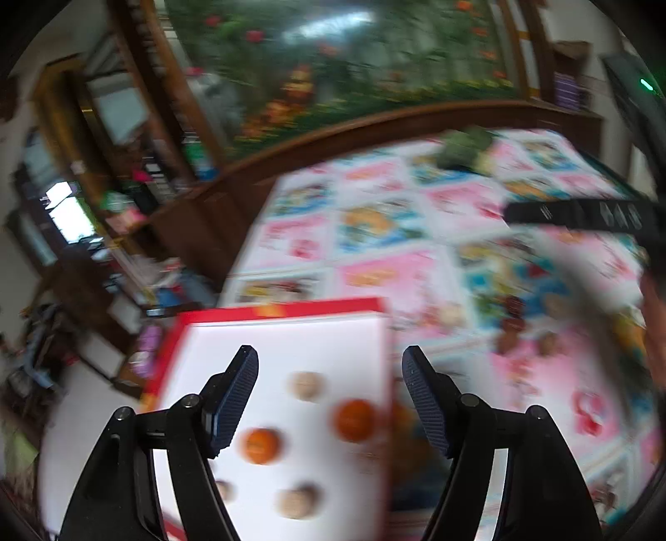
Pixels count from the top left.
Taking depth into account, pixel (227, 131) and the red-rimmed white tray at (291, 333) are 1.395 m apart.
Along the camera's viewing axis, the red-rimmed white tray at (291, 333) is 0.270 m out.
The depth at pixel (143, 303) is 1.827 m.
Relative to the camera, pixel (274, 176) sits at a depth of 1.299 m.
